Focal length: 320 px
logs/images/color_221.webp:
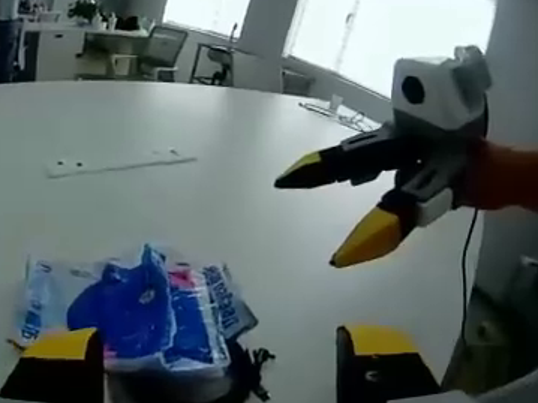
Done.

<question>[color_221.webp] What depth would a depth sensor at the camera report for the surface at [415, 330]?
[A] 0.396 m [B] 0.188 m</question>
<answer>A</answer>
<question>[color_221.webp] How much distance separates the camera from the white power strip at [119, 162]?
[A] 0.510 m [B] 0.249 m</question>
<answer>A</answer>
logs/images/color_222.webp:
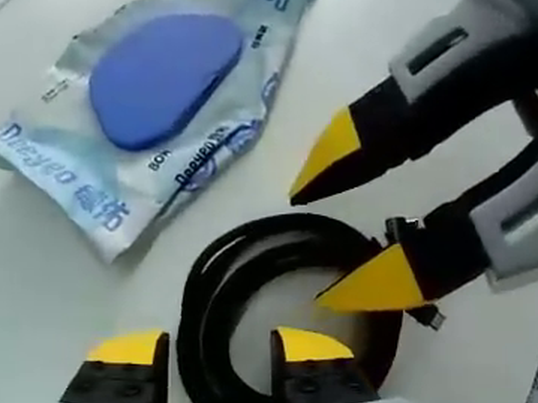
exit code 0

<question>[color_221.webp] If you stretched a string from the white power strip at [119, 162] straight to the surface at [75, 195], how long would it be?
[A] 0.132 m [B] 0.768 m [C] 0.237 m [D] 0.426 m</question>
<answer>A</answer>
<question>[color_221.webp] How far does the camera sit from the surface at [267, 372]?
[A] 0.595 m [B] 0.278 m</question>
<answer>B</answer>
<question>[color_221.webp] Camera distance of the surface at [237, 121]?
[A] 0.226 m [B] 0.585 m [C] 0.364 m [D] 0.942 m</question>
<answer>D</answer>
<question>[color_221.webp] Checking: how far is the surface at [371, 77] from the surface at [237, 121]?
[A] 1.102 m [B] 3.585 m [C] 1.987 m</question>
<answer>C</answer>
